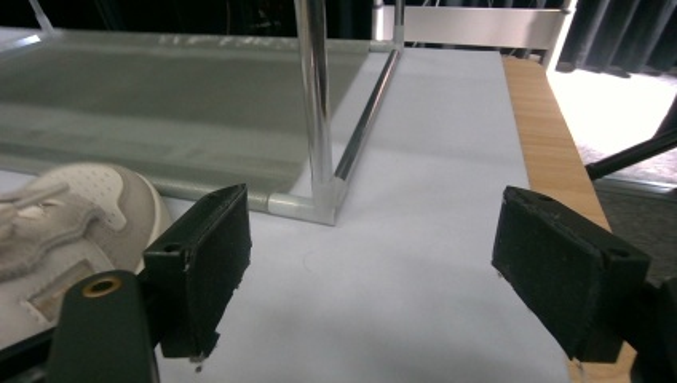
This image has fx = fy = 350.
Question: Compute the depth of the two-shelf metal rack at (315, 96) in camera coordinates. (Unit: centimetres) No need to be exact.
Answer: Its depth is about 13cm.

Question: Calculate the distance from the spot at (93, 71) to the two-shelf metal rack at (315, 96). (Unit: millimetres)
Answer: 351mm

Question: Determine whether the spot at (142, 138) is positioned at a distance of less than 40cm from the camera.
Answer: Yes.

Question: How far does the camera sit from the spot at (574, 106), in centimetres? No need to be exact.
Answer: Roughly 153cm from the viewpoint.

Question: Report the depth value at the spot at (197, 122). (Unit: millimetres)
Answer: 265mm from the camera.

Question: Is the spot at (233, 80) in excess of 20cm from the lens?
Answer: Yes.

